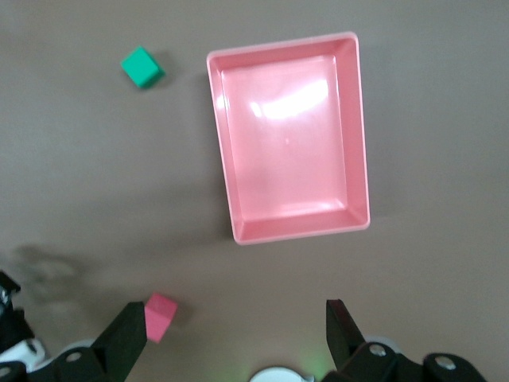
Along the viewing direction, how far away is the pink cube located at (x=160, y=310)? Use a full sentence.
From the lens, the pink cube located at (x=160, y=310) is about 633 millimeters away.
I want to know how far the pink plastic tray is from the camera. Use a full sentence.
The range from the camera to the pink plastic tray is 596 millimeters.
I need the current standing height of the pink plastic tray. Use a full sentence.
The pink plastic tray rises 87 millimeters from the table.
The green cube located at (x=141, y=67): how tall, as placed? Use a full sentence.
The green cube located at (x=141, y=67) stands 47 millimeters high.
